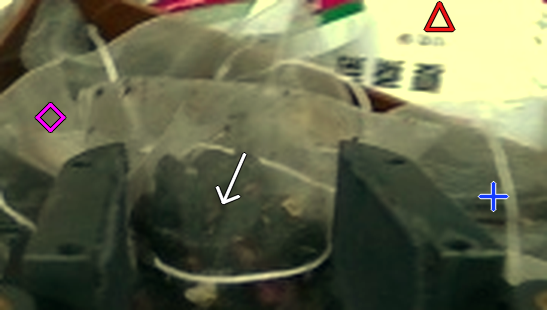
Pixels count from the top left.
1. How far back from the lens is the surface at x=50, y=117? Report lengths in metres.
0.099
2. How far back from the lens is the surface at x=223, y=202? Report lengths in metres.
0.093
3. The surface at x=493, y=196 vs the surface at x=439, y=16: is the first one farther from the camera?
no
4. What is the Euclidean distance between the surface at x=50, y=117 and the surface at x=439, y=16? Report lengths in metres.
0.105
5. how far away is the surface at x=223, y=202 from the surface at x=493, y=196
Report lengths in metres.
0.060
